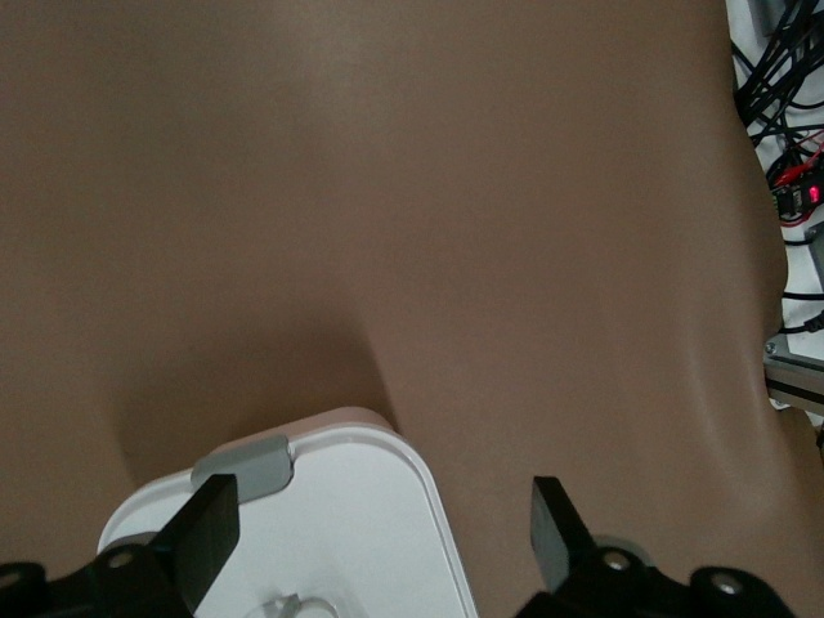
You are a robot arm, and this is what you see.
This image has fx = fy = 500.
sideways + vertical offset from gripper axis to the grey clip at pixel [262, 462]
9.1 cm to the left, 4.9 cm down
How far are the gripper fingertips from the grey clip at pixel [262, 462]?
~18.8 cm
